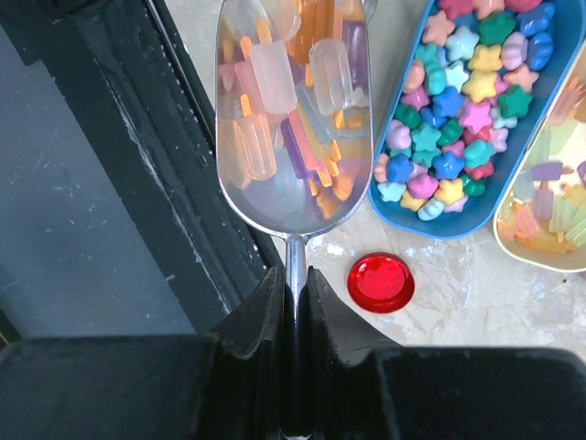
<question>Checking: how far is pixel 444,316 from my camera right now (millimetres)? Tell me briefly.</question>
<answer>I'd say 368 millimeters.</answer>
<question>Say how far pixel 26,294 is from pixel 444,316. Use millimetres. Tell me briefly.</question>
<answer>Straight line: 477 millimeters.</answer>
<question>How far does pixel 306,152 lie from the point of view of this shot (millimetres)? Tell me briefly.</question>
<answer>Estimated at 130 millimeters.</answer>
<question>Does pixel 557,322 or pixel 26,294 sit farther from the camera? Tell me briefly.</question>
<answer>pixel 26,294</answer>
